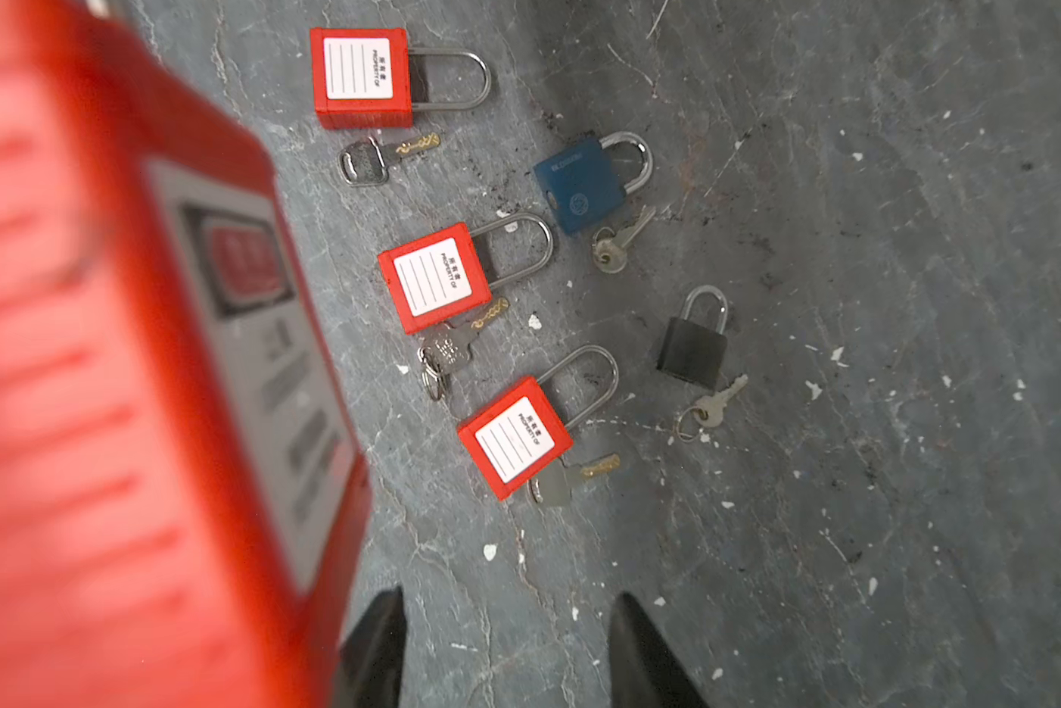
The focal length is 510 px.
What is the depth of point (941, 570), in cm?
30.5
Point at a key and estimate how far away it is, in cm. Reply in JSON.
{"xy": [365, 161], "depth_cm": 25.9}
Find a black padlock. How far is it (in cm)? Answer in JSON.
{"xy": [693, 347], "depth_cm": 27.3}
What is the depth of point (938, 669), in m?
0.302
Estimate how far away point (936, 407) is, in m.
0.308
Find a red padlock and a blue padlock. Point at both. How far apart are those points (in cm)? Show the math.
Red padlock: at (517, 439), depth: about 24.7 cm
Blue padlock: at (582, 189), depth: about 26.4 cm
Offset across the image: about 12.2 cm
Depth offset = 26.4 - 24.7 = 1.7 cm
Straight-line distance = sqrt(offset across the image^2 + depth offset^2) = sqrt(12.2^2 + 1.7^2) = 12.3 cm
